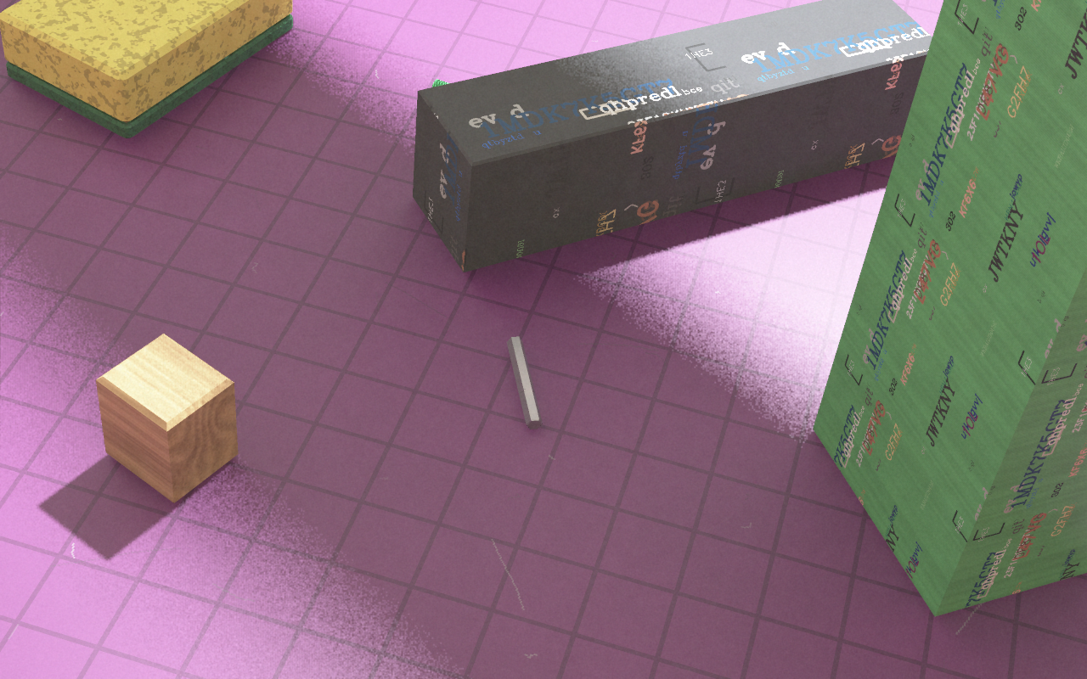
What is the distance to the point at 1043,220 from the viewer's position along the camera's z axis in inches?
14.91

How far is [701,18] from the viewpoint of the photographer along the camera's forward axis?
0.659 meters

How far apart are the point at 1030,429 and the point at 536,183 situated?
0.185m

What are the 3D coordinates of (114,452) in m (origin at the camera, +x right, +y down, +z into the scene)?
(-0.120, 0.032, 0.469)

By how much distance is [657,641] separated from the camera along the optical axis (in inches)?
17.55

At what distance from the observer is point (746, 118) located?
55.4 centimetres

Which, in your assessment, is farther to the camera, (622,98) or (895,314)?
(622,98)

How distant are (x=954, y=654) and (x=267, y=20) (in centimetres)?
33.3

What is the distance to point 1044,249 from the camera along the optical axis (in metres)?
0.381

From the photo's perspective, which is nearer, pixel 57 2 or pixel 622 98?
pixel 622 98

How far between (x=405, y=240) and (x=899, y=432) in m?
0.180

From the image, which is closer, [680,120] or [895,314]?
[895,314]

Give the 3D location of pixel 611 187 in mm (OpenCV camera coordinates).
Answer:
(22, -49, 546)

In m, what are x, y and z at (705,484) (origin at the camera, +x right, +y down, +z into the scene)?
(0.047, 0.042, 0.487)

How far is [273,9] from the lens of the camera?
61.1 cm

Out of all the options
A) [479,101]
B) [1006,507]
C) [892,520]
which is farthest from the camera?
[479,101]

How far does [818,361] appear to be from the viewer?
1.730 feet

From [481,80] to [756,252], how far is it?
0.109 metres

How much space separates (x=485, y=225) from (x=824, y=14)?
151 mm

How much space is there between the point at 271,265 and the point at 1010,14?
255mm

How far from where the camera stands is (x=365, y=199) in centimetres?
56.3

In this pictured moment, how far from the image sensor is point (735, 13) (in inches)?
26.13

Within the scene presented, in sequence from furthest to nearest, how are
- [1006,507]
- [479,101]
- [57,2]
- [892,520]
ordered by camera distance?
1. [57,2]
2. [479,101]
3. [892,520]
4. [1006,507]
